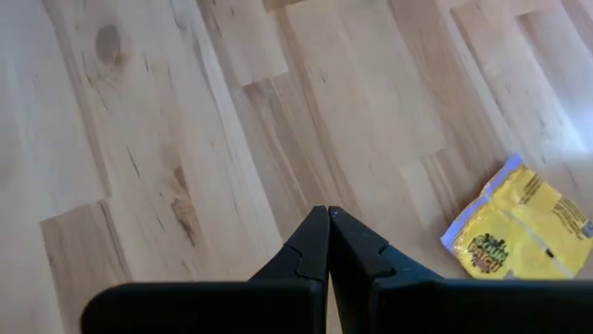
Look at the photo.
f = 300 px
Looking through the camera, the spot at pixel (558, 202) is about 19.4cm away.
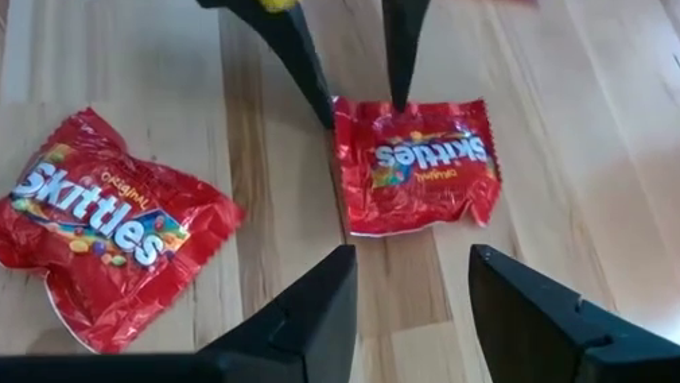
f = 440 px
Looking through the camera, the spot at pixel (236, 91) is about 20.7cm away.
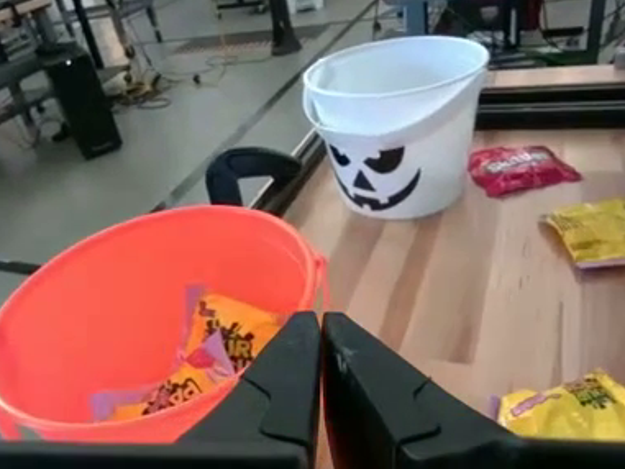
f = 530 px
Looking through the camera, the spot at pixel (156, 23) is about 534.3cm away.
